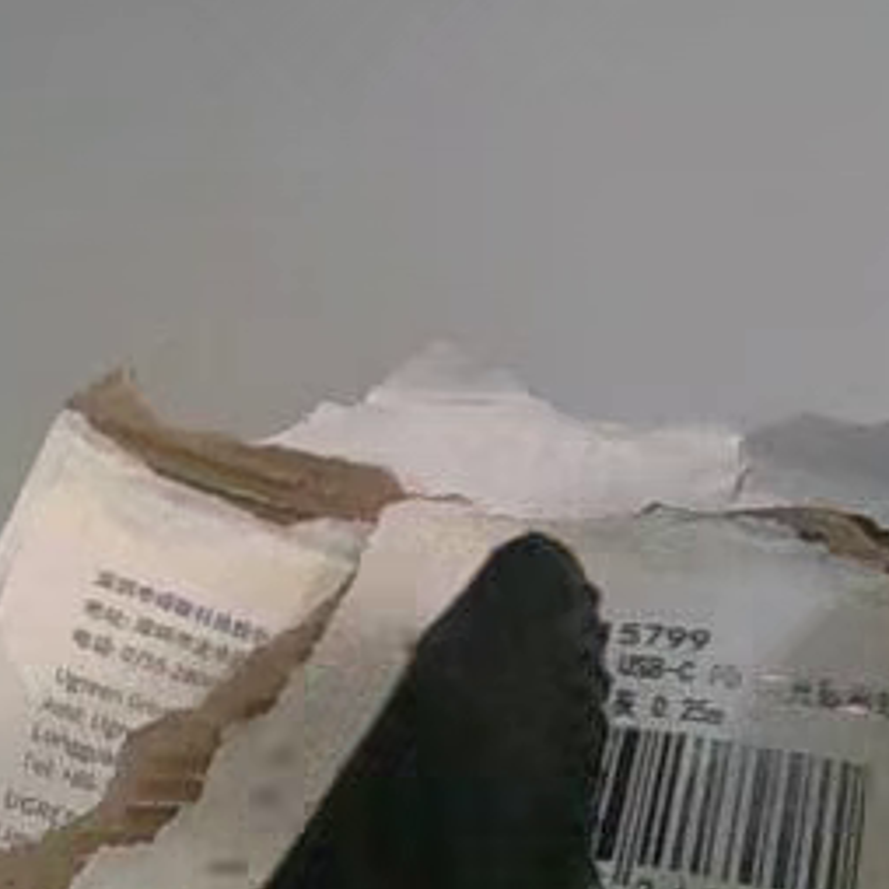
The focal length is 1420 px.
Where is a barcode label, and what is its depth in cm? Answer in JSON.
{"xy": [768, 820], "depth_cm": 10.1}
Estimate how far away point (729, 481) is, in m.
0.152
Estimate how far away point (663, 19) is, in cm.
21.3
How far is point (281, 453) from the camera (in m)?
0.139
